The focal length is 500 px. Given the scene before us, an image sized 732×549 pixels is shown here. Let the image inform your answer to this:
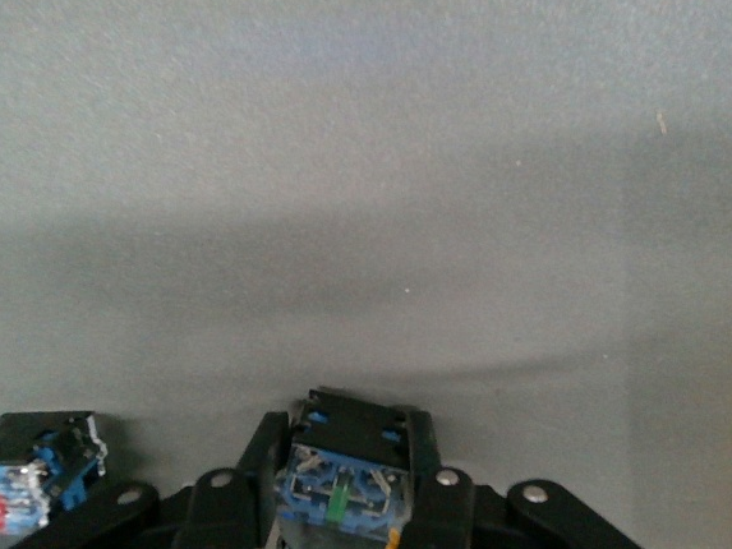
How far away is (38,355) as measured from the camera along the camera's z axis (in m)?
0.166

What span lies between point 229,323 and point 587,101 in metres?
0.122

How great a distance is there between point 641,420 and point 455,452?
60 mm

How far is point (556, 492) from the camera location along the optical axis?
10.8cm

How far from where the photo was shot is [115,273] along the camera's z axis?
0.507ft

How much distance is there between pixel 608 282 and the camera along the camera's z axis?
0.144 m

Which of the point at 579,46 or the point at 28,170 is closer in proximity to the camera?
the point at 579,46

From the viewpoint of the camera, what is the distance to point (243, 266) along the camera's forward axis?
151mm

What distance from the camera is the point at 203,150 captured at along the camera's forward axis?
14.2 cm

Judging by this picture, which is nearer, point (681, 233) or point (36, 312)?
point (681, 233)

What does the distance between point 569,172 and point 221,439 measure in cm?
14.0

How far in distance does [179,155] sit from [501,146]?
91 millimetres

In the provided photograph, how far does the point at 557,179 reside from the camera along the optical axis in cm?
13.7

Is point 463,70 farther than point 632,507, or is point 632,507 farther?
point 632,507

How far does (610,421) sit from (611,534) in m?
0.070

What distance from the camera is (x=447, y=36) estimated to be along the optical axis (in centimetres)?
12.8

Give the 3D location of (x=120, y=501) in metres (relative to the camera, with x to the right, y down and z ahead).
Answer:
(-0.053, 0.049, 0.107)

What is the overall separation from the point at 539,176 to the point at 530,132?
1.3 cm

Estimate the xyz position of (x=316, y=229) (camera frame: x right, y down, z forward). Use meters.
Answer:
(-0.015, -0.013, 0.146)

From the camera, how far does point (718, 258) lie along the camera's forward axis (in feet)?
0.459

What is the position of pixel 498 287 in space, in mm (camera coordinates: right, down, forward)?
(40, 4, 147)
